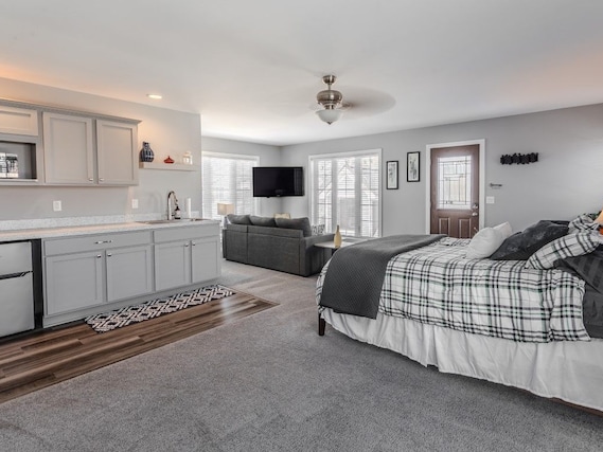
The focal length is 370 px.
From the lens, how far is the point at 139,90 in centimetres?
402

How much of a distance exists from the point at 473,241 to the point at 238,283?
3194 millimetres

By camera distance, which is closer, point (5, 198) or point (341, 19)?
point (341, 19)

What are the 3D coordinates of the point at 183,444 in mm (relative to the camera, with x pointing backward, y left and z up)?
(-1829, 596, -1105)

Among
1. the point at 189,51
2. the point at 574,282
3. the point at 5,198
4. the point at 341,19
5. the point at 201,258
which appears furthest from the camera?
the point at 201,258

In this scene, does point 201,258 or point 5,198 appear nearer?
point 5,198

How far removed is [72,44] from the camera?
2.79 m

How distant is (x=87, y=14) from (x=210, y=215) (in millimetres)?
5154

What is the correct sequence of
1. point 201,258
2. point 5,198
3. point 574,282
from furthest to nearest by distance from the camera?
point 201,258, point 5,198, point 574,282

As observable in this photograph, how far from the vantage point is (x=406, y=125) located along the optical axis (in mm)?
6281

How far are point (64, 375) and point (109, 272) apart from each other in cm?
139

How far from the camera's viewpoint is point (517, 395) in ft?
7.56

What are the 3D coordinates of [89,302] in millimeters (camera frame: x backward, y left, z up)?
(-3620, 2145, -772)

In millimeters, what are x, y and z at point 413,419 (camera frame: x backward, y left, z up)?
(-2062, -624, -1081)

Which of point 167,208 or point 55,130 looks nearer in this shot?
point 55,130

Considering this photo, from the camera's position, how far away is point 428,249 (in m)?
3.22

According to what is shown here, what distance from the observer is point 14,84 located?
3.59 m

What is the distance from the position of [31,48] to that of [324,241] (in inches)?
162

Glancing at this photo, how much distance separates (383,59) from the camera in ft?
10.6

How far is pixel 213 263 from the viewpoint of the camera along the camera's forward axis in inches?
189

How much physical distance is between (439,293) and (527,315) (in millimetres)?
507

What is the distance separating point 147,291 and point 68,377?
64.6 inches

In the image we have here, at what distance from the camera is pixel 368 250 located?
302cm
